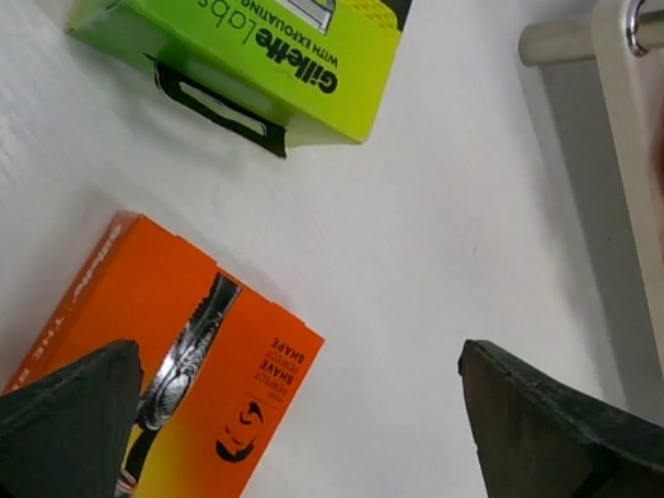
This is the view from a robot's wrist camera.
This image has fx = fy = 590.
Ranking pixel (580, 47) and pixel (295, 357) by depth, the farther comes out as pixel (580, 47).
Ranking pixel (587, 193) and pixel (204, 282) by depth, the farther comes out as pixel (587, 193).
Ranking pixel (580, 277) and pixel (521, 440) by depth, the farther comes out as pixel (580, 277).
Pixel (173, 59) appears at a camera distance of 7.4 inches.
